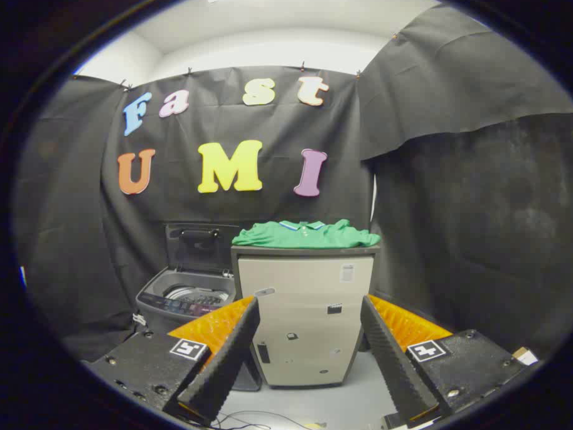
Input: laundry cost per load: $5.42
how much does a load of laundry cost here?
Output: a load of laundry costs $5.42.
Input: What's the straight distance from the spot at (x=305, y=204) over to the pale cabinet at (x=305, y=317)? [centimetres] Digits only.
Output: 71.9
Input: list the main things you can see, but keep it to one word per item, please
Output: shirt, cabinet, washer, letters, curtain, gripper
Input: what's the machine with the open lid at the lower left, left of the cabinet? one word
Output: washer
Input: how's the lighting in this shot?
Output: bright overhead, fairly even
